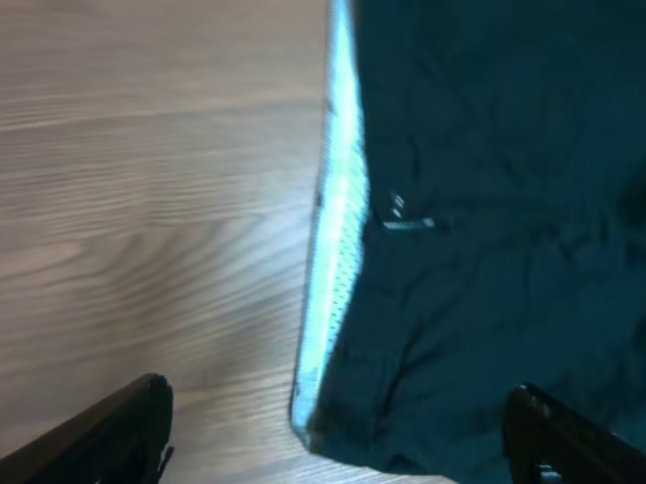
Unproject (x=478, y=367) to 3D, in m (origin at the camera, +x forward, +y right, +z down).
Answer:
(0.374, 0.135, 0.109)

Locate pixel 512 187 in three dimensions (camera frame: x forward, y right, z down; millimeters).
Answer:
(392, 173, -50)

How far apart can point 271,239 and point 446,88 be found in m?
0.21

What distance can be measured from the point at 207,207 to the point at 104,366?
0.456ft

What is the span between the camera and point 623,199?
1.356 feet

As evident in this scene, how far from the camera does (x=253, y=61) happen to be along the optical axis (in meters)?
0.36

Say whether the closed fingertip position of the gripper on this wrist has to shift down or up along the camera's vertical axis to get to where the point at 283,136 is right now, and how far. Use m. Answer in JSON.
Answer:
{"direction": "up", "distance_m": 0.120}

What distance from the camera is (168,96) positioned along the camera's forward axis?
345 mm

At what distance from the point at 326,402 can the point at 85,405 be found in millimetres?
177

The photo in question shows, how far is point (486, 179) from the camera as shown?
389 millimetres

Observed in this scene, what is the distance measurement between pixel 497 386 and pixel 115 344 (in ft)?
1.03

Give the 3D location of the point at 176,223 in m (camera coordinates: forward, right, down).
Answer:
(0.340, -0.112, -0.014)

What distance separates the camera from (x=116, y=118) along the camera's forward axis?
1.107 ft

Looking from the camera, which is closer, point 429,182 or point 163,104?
point 163,104

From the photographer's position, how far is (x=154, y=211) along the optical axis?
338mm

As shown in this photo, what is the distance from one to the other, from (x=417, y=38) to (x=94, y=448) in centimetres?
40.0

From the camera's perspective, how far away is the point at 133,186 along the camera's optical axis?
0.34m

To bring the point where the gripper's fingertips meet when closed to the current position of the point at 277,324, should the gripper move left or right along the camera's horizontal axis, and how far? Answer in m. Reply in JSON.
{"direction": "left", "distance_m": 0.039}

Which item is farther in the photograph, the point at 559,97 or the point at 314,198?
the point at 559,97

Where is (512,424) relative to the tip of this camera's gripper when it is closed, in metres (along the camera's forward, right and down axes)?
(-0.005, 0.037, 0.004)

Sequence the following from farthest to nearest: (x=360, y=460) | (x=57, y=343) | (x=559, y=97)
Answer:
(x=559, y=97), (x=360, y=460), (x=57, y=343)

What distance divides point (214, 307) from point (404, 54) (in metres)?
0.27

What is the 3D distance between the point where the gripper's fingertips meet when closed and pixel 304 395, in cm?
26.8

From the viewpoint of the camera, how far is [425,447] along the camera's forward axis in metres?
0.36

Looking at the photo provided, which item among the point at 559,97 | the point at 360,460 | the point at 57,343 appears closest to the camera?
the point at 57,343

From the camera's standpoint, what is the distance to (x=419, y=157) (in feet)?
1.24
